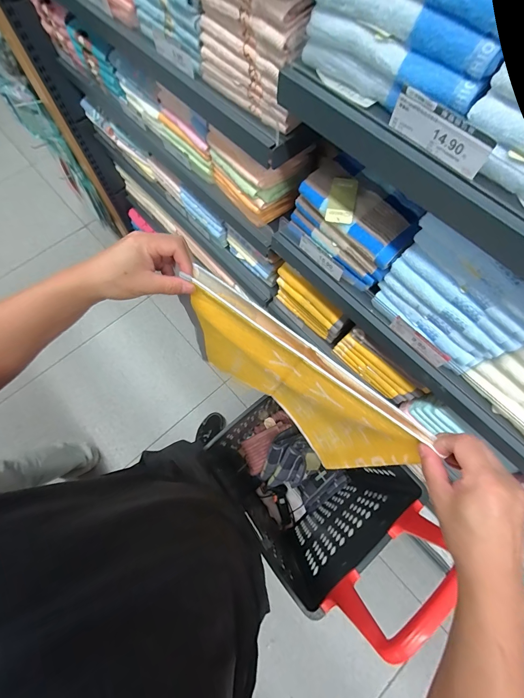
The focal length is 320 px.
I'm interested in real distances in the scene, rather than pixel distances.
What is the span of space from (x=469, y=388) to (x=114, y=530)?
0.53 m

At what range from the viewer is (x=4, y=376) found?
0.38 metres

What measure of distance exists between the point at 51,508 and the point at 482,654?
1.217 feet

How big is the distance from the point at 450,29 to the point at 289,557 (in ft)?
4.76

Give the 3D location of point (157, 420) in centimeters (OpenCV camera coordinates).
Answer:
(-50.8, 34.7, 156.6)

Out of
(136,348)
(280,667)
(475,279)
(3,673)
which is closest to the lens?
(3,673)

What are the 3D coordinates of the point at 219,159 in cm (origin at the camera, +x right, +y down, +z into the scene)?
(-8.6, -38.1, 64.8)

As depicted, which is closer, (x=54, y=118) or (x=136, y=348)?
(x=54, y=118)

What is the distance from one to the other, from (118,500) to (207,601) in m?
0.13

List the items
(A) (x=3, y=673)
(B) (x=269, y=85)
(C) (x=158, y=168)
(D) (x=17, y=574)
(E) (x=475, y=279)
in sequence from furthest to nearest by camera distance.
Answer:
(C) (x=158, y=168), (B) (x=269, y=85), (E) (x=475, y=279), (D) (x=17, y=574), (A) (x=3, y=673)

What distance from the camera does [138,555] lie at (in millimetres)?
278

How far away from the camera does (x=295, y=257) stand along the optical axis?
642 millimetres

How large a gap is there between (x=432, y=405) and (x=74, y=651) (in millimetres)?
646

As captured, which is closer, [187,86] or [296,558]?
[187,86]

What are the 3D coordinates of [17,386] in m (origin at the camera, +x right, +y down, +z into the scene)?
(-1.229, 0.186, 1.623)

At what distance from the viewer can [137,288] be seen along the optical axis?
1.223ft

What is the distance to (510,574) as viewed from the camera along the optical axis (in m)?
0.27

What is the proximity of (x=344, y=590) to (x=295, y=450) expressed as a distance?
1.590 feet

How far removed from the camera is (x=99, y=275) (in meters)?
0.36

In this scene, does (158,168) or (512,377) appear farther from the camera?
(158,168)

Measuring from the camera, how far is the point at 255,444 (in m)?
1.23

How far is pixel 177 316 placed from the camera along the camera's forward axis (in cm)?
176.6

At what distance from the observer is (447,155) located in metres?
0.30
